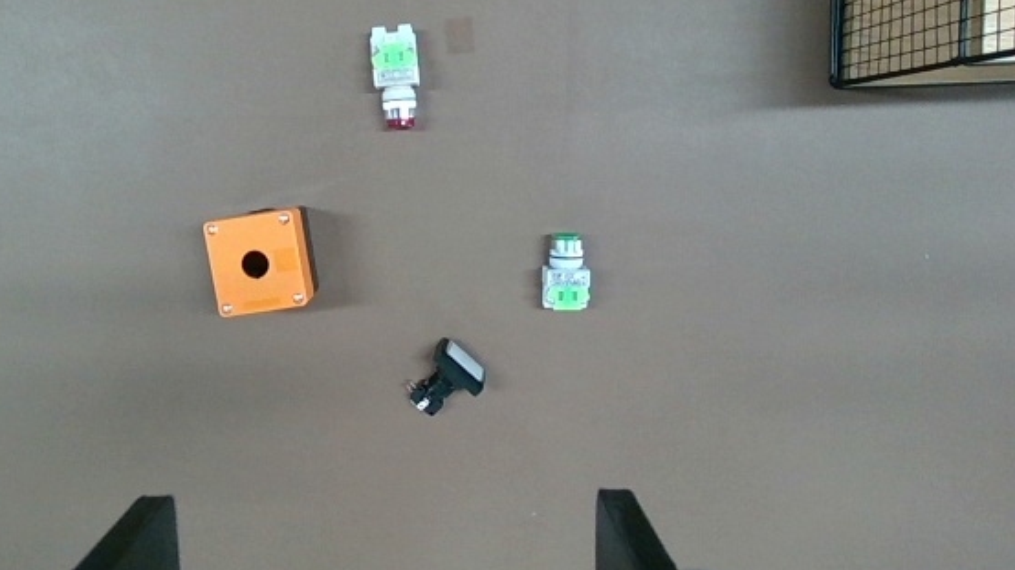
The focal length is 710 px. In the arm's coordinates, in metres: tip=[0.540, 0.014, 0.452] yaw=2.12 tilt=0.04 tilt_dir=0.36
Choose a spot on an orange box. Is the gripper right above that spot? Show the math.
Orange box: pixel (261, 250)
Going straight down, the gripper lands at: (429, 244)
Error right in the picture ≈ -0.130 m
Error up in the picture ≈ 0.006 m
Picture right, in the arm's axes = (cos(yaw), sin(yaw)) = (cos(2.12), sin(2.12)) = (-0.522, 0.853)
Picture up, in the arm's axes = (-sin(yaw), cos(yaw)) = (-0.853, -0.522)
Move = error right × picture right + error up × picture up = -0.130 × (-0.522, 0.853) + 0.006 × (-0.853, -0.522) = (0.063, -0.114) m
Target = tip + move = (0.540, 0.014) + (0.063, -0.114) = (0.603, -0.100) m
Distance to move = √(0.063² + (-0.114)²) = 0.130 m
Lined up (within 0.02 m)? 0.130 ≥ 0.02, so no
